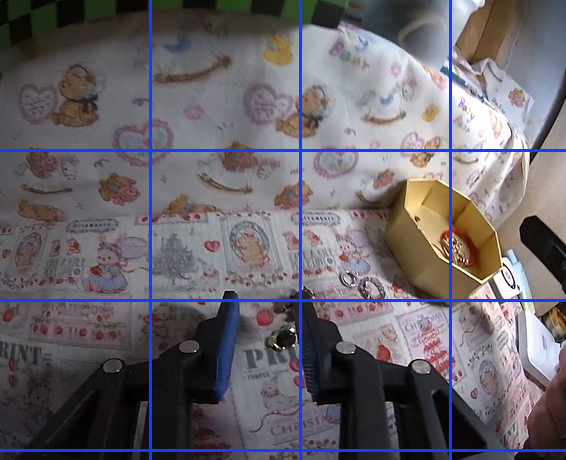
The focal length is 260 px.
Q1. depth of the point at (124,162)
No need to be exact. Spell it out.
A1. Thirteen centimetres

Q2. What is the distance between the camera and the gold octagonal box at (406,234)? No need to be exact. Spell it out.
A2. Nineteen centimetres

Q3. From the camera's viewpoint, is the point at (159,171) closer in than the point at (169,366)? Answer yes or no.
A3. No

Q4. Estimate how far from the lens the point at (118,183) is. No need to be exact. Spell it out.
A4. Fourteen centimetres

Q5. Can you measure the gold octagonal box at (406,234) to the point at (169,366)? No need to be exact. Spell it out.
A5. Nineteen centimetres

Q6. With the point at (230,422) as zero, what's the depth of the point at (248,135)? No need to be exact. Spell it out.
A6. Four centimetres

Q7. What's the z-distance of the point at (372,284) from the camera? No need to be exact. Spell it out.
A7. Eighteen centimetres

